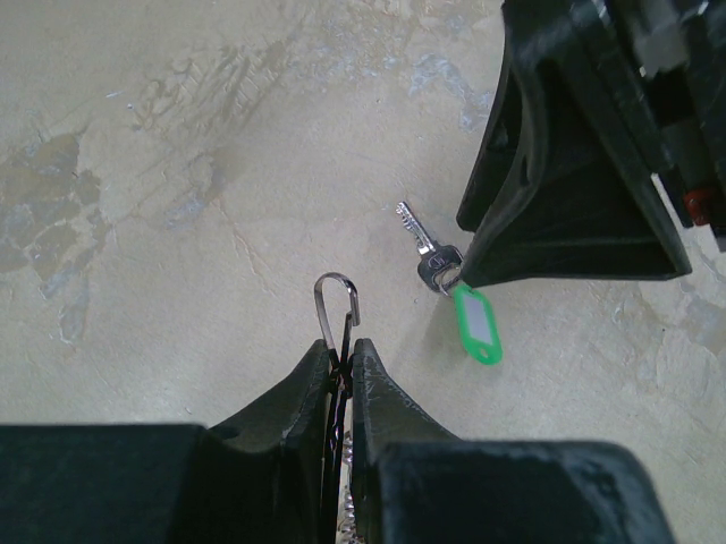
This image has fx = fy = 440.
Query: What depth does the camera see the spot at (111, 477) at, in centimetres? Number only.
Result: 3.1
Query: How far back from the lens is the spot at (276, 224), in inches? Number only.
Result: 9.3
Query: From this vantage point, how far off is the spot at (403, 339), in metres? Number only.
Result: 0.225
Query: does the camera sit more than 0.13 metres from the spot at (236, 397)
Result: yes
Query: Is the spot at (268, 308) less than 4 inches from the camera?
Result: no
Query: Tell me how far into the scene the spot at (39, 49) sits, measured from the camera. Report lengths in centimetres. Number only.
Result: 25.2
